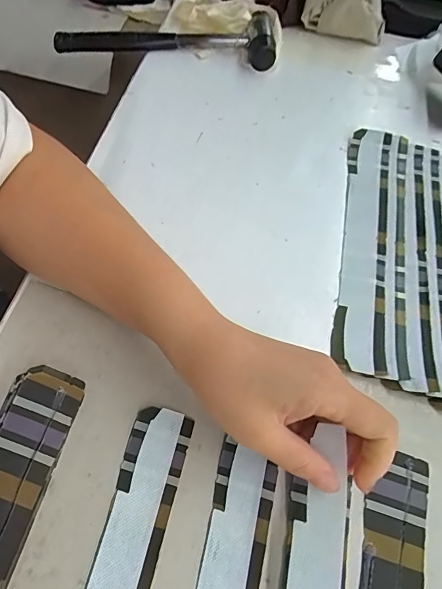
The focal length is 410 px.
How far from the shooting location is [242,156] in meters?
0.436

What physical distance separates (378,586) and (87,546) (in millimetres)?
169

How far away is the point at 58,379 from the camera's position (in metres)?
0.252

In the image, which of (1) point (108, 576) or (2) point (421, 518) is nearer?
(1) point (108, 576)

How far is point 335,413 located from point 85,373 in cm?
16.3

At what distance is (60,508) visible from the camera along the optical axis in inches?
8.84

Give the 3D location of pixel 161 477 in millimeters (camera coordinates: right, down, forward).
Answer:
(-37, 115, 242)

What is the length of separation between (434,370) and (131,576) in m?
0.244

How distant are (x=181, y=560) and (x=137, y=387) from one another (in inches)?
4.30

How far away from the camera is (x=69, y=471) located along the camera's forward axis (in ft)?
0.774

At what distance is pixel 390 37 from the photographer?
0.546m

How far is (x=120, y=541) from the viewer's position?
217mm

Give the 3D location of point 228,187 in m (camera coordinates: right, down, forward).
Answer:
(0.004, -0.098, 0.421)

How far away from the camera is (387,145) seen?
43.9cm

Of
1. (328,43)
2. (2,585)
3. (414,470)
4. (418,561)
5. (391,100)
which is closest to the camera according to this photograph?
(2,585)

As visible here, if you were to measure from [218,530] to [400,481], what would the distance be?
0.120m

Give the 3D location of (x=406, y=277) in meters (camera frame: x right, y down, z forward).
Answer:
(0.145, -0.010, 0.355)

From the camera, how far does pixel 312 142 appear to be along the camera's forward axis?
445 millimetres

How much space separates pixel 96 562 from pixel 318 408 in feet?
0.495

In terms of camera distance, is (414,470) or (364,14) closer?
(414,470)

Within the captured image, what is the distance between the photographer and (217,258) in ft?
1.288

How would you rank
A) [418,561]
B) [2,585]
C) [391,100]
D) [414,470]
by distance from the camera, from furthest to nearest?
1. [391,100]
2. [414,470]
3. [418,561]
4. [2,585]

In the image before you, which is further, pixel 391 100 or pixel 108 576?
pixel 391 100
